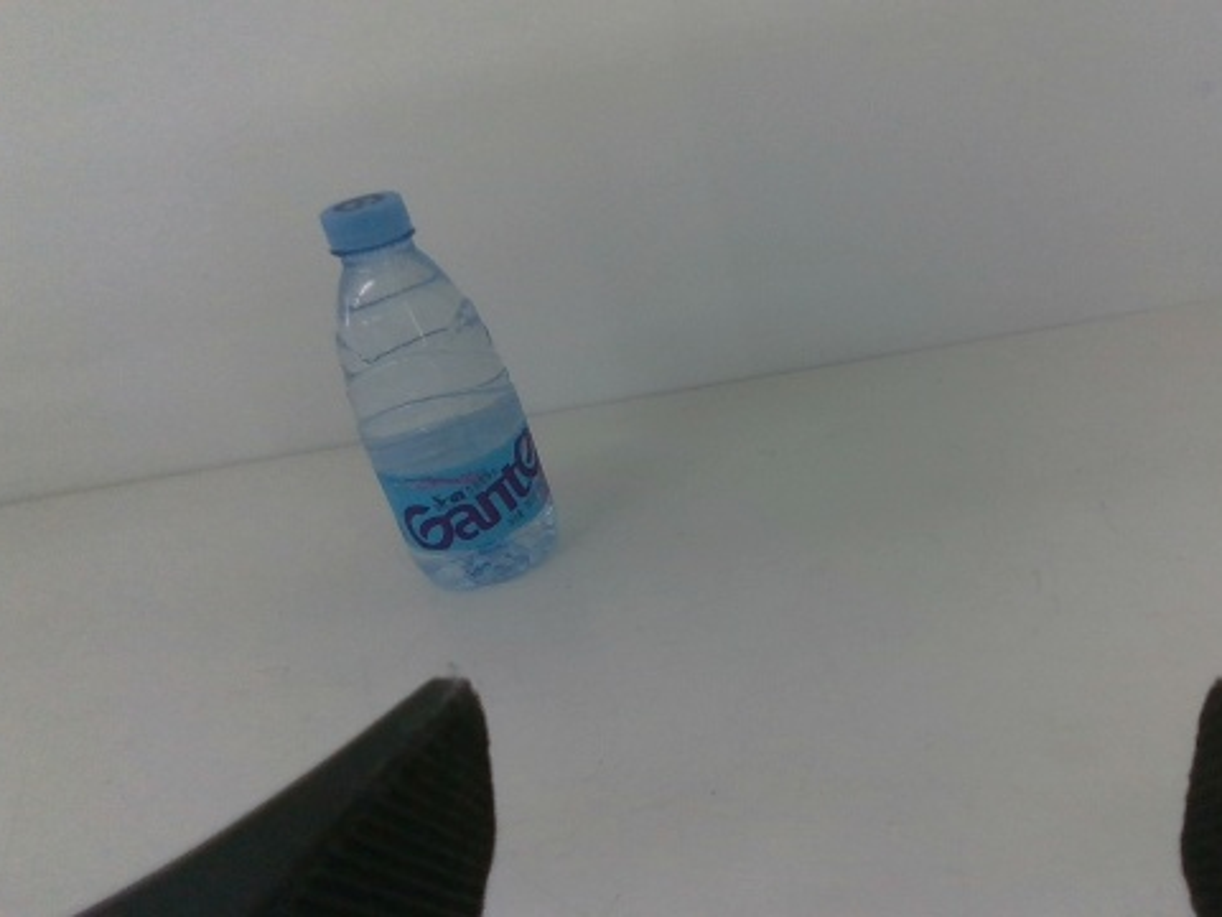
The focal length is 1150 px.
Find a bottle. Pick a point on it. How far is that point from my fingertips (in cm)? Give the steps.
Where the fingertips would meet: at (833, 774), depth: about 11.9 cm
Bottle: at (449, 441), depth: about 47.1 cm
Ahead = object depth - fingertip depth = 47.1 - 11.9 = 35.2 cm
Right of the fingertips: about -13.5 cm
Down from the fingertips: about -4.1 cm
Distance = sqrt(ahead^2 + right^2 + down^2) = sqrt(35.2^2 + (-13.5)^2 + (-4.1)^2) = 37.9 cm
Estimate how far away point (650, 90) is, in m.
0.574
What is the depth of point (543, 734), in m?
0.405
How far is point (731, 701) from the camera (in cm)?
40.2
